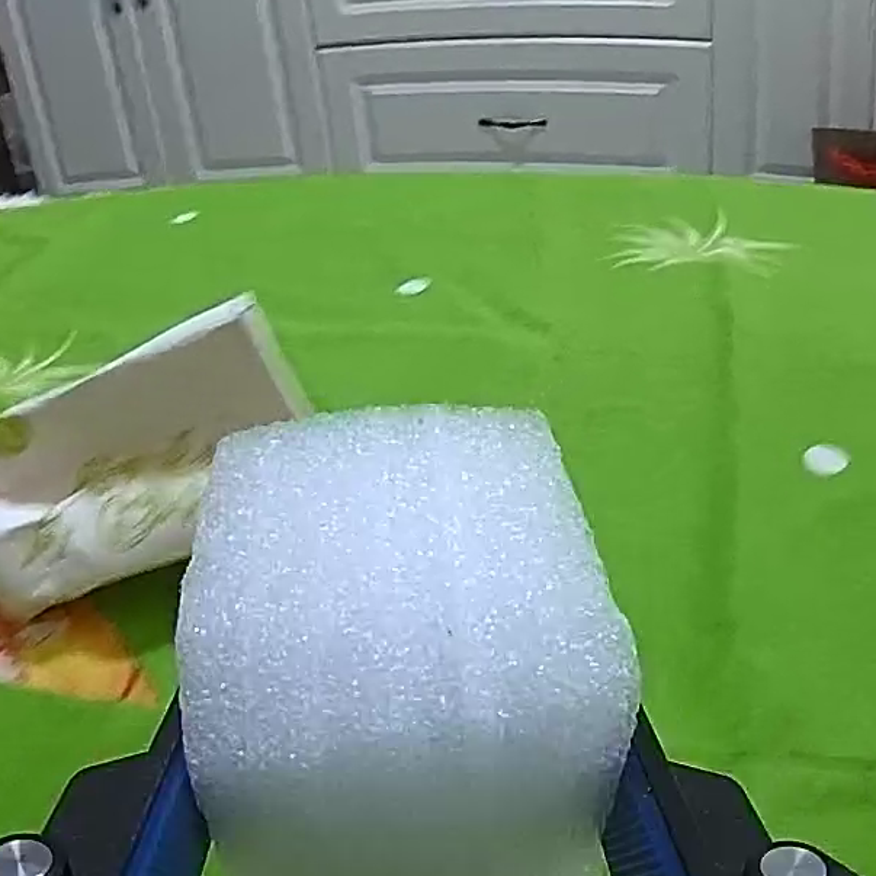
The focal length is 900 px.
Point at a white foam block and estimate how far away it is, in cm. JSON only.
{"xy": [410, 671], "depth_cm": 9.7}
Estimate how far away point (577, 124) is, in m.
1.50
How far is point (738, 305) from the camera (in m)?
0.28
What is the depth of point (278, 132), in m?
1.68
